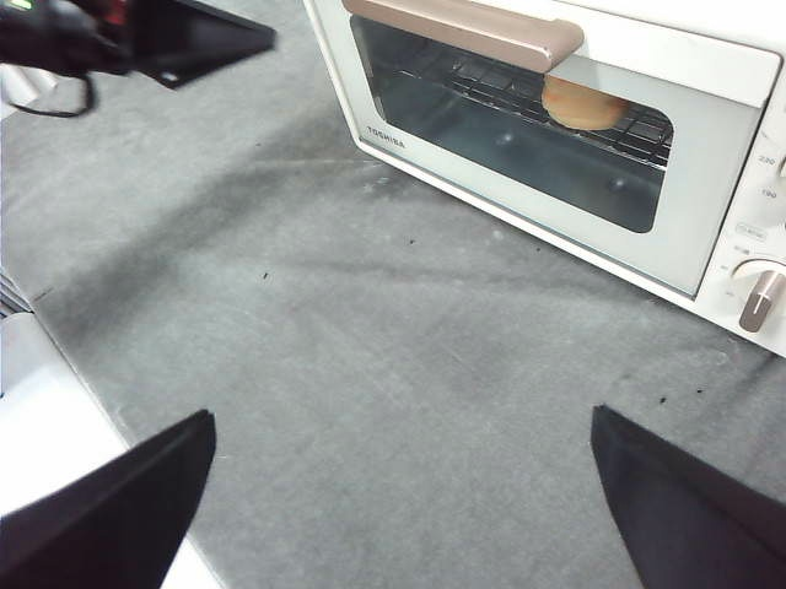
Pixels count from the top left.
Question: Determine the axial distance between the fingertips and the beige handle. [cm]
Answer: around 16.1 centimetres

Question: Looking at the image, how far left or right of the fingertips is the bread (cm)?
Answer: right by 9.7 centimetres

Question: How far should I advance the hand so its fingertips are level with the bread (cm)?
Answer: around 22.3 centimetres

